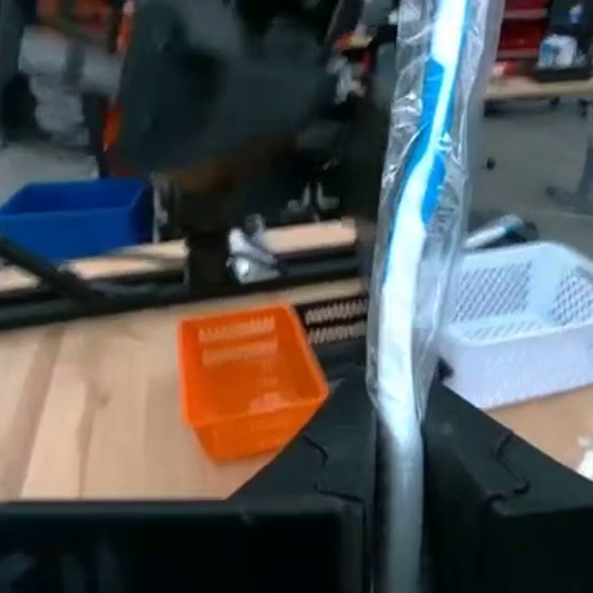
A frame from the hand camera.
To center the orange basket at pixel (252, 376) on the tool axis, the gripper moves 0.09 metres left and 0.21 metres down.
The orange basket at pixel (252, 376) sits 0.44 metres from the gripper's fingertips.
